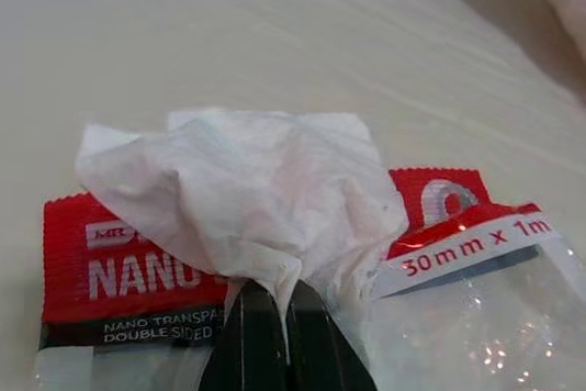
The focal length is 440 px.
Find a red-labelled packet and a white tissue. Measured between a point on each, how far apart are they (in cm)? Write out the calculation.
Red-labelled packet: pixel (116, 289), depth: about 10.3 cm
White tissue: pixel (277, 200), depth: about 10.6 cm
Gap across the image: about 4.3 cm
Depth gap = 10.6 - 10.3 = 0.3 cm
Distance = sqrt(gap across the image^2 + depth gap^2) = sqrt(4.3^2 + 0.3^2) = 4.3 cm
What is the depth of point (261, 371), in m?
0.07
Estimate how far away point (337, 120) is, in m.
0.14
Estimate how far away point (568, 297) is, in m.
0.11
